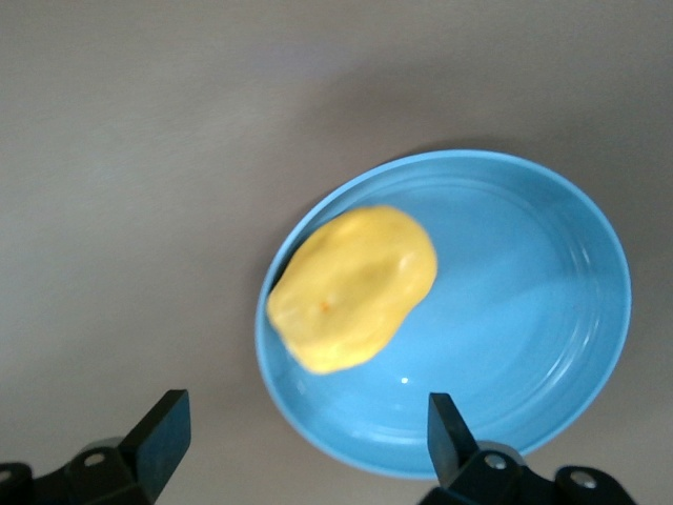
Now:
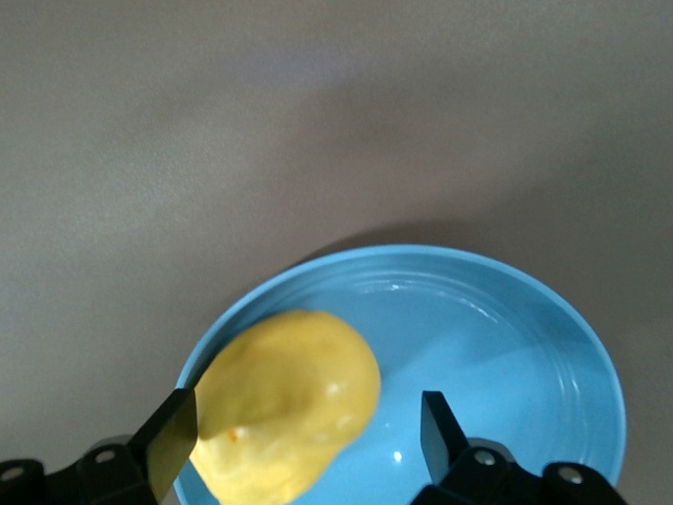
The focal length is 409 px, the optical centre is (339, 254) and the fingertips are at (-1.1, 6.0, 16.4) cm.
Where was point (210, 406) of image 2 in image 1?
[302, 285]
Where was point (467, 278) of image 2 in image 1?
[505, 181]
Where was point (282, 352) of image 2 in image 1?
[360, 234]
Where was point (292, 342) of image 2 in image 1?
[367, 226]
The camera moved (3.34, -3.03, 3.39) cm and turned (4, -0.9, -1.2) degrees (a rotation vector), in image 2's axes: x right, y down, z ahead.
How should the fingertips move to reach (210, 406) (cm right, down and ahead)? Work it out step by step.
Same point in image 1: (302, 285)
Lens distortion: small
Without the rotation = (302, 285) rotated by (-4, 0.9, 1.2) degrees = (307, 313)
Disparity in x = 307 - 210 = 97 px
Pixels from centre = 307 - 339 = -32 px
Depth = (focal length * move right - pixels from centre * move ahead) / disparity = (409 * 3.34 - (-32) * 3.39) / 97 = (1366.06 - (-108.48)) / 97 = 1474.54 / 97 = 15.2 cm
Right of the camera = (x - centre x) * depth / focal length = (210 - 339) * 15.2 / 409 = -4.8 cm
Down from the camera = (y - centre y) * depth / focal length = (406 - 254) * 15.2 / 409 = 5.6 cm
From the fingertips = (right, down, depth) - fingertips = (-4.8, 5.6, 15.2) - (-1.1, 6.0, 16.4) = (-3.7, -0.4, -1.2) cm
Between the fingers? maybe
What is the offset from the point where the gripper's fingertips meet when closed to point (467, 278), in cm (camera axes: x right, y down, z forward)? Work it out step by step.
Same point in image 1: (505, 181)
Lens distortion: small
Without the rotation = (505, 181) rotated by (-4, 0.9, 1.2) degrees = (512, 213)
Disparity in y = 213 - 278 = -65 px
Pixels from centre = 213 - 254 = -41 px
Depth = (focal length * move down - pixels from centre * move ahead) / disparity = (409 * (-3.03) - (-41) * 3.39) / (-65) = (-1239.27 - (-138.99)) / (-65) = -1100.28 / (-65) = 16.9 cm
Right of the camera = (x - centre x) * depth / focal length = (467 - 339) * 16.9 / 409 = 5.3 cm
Down from the camera = (y - centre y) * depth / focal length = (278 - 254) * 16.9 / 409 = 1.0 cm
From the fingertips = (right, down, depth) - fingertips = (5.3, 1.0, 16.9) - (-1.1, 6.0, 16.4) = (6.4, -5.0, 0.5) cm
Between the fingers? no
